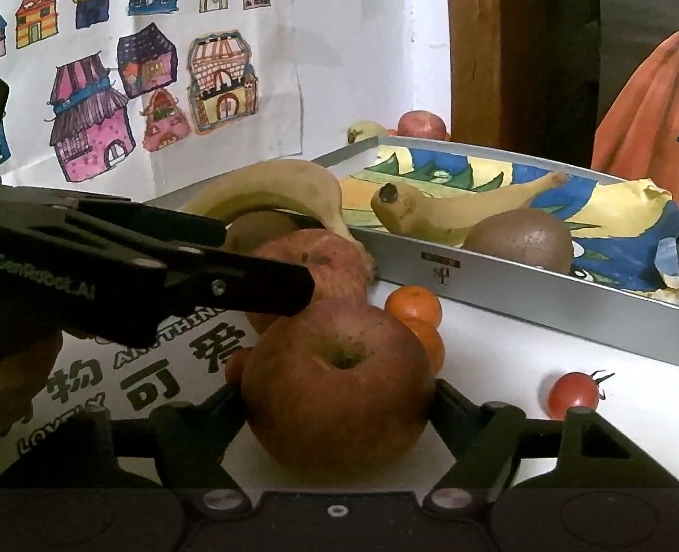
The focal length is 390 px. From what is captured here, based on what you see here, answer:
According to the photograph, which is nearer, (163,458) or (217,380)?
(163,458)

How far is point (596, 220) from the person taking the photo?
31.4 cm

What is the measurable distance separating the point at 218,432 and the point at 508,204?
249mm

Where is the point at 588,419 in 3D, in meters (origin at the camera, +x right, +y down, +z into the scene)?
(0.060, 0.034, 0.075)

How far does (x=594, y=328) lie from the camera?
0.176 meters

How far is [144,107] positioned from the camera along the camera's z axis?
0.300m

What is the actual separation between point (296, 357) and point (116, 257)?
58mm

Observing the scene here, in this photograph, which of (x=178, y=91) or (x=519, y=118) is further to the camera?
(x=519, y=118)

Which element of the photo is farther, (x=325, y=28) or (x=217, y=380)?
(x=325, y=28)

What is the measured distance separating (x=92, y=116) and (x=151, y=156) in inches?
2.82

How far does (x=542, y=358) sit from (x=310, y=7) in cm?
43.4

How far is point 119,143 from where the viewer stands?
0.980 feet

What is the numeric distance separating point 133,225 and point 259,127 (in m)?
0.251

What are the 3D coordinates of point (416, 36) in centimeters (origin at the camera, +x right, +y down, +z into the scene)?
(11.5, -36.4, 50.1)

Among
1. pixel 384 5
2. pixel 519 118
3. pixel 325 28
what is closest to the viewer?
pixel 325 28

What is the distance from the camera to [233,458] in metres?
0.151

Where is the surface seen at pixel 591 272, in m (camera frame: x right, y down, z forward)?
(0.178, -0.004, 0.234)

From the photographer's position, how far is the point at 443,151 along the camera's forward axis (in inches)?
17.16

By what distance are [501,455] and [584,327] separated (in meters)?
0.152

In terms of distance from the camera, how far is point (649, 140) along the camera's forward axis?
18.69 inches

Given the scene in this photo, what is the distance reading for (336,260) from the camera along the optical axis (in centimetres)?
18.7

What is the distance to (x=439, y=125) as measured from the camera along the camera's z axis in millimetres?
485

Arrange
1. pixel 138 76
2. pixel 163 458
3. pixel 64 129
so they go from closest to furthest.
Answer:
pixel 163 458, pixel 64 129, pixel 138 76
